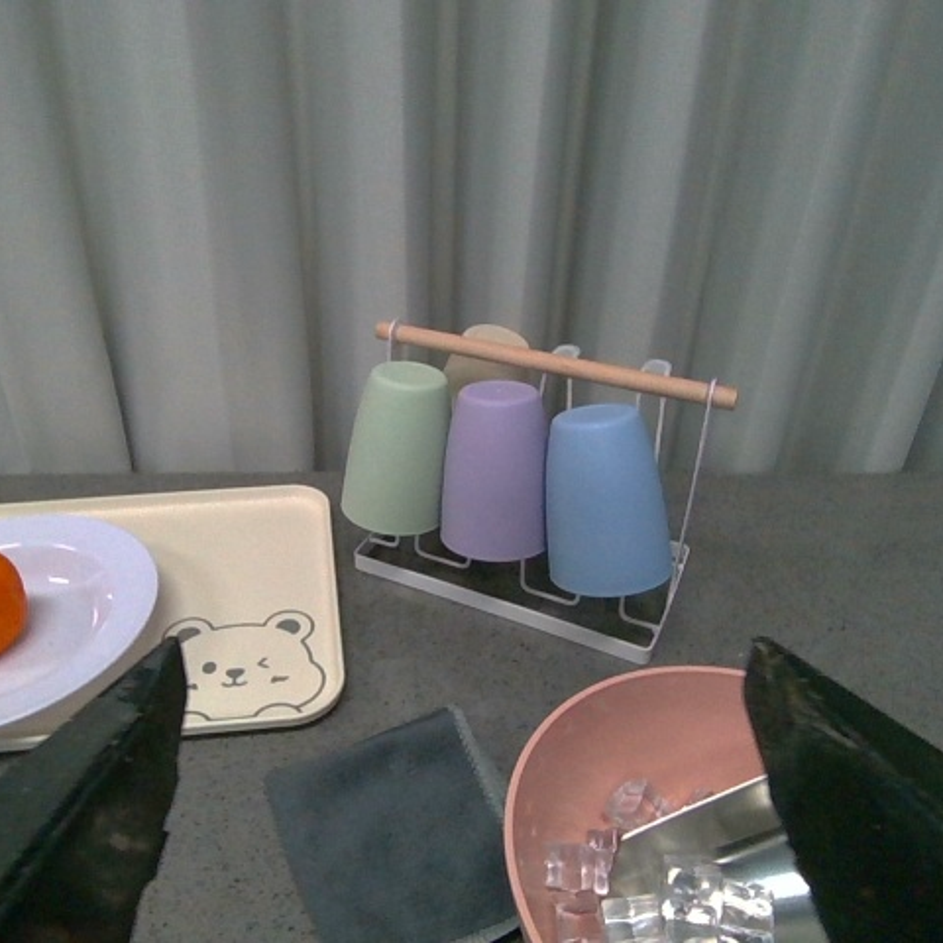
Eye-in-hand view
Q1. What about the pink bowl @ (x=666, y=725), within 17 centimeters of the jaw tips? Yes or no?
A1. No

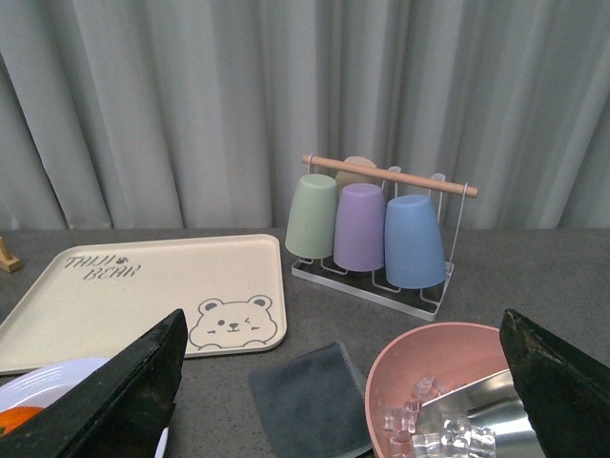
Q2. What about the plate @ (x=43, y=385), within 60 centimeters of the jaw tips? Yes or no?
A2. Yes

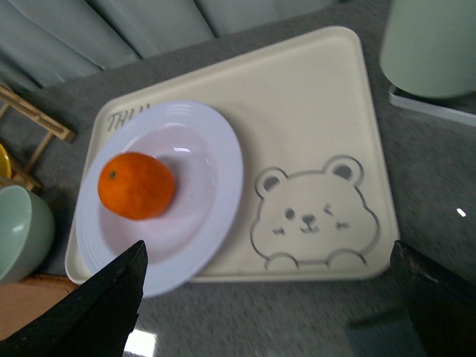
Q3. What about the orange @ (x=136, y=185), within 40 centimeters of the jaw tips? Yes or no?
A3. Yes

